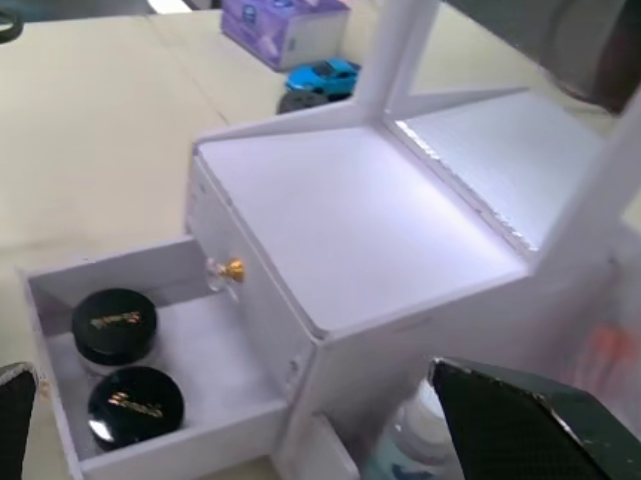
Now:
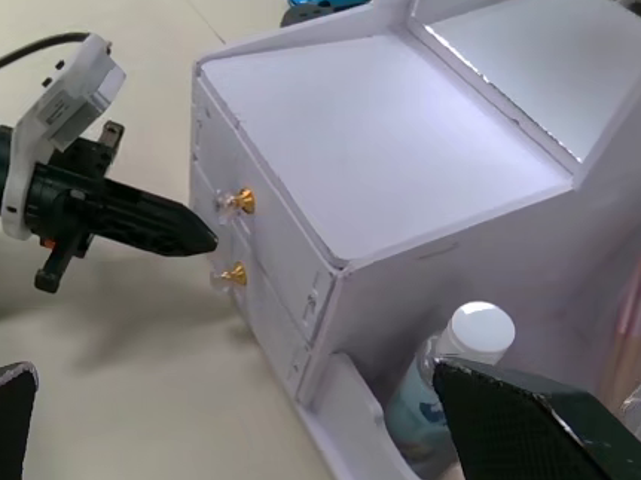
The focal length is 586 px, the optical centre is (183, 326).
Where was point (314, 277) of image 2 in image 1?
[297, 344]
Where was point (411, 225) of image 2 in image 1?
[385, 301]
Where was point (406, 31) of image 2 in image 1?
[382, 125]
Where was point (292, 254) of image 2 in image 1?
[277, 322]
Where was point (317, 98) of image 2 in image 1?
[302, 182]
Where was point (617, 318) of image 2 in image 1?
hidden
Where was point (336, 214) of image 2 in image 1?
[318, 288]
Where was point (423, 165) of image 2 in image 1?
[396, 247]
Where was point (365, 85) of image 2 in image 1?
[345, 172]
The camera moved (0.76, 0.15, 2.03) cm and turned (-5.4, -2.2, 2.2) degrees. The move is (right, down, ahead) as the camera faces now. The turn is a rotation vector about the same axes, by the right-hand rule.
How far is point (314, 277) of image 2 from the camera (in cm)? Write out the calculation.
Match in image 1: (297, 344)
Lens distortion: small
Corrected for the turn = (297, 344) rotated by (5.4, 2.2, -2.2) degrees = (320, 284)
Parallax in y = 284 - 277 = 7 px, too small to triangulate
Estimated depth ≈ 25.0 cm
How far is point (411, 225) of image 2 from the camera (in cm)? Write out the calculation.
Match in image 1: (385, 301)
Lens distortion: small
Corrected for the turn = (385, 301) rotated by (5.4, 2.2, -2.2) degrees = (410, 236)
Parallax in y = 236 - 225 = 11 px
Pixels from centre = 236 - 326 = -90 px
Depth = (focal length × move down - pixels from centre × move ahead) / parallax = (586 × 0.15 - (-90) × 2.03) / 11 = (87.9 - (-182.7)) / 11 = 270.6 / 11 = 24.6 cm
